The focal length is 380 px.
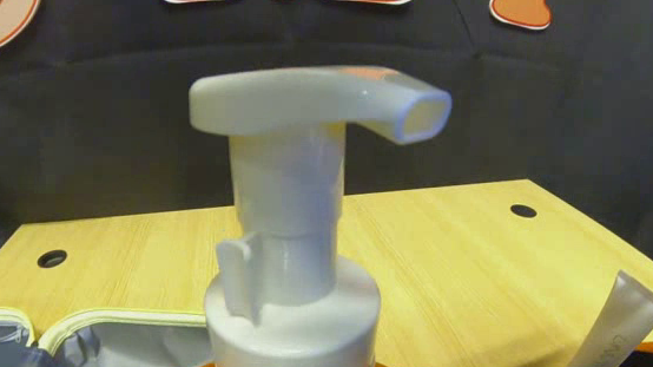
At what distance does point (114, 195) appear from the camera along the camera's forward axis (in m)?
0.573

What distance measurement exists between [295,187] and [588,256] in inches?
26.17

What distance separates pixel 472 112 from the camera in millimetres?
660

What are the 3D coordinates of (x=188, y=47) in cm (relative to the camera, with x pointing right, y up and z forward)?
(-19.1, 22.2, 47.8)

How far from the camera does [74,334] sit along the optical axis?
0.276m

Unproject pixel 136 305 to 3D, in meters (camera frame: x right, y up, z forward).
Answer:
(-0.241, -0.173, 0.411)

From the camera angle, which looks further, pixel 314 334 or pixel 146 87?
pixel 146 87

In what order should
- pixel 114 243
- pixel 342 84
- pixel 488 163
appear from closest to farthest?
pixel 342 84 < pixel 114 243 < pixel 488 163

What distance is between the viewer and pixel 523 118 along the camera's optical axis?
0.700 m

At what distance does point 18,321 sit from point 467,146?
2.543 feet

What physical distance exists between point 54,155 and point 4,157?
4.09 inches

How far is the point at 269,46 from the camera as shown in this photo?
500 mm

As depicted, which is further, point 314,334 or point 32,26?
point 32,26

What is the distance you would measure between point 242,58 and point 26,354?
19.23 inches

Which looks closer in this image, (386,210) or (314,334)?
(314,334)

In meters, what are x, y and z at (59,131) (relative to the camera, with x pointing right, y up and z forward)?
(-0.413, 0.102, 0.478)

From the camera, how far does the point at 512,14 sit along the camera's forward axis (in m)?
0.578

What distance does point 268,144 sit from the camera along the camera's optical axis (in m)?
0.070

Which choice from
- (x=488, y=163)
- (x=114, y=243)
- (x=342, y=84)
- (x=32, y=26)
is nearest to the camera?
(x=342, y=84)

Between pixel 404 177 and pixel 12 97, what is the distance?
2.294 feet

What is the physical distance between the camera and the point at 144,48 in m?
0.457

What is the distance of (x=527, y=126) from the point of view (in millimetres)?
714

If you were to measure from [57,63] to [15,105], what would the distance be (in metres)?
0.108
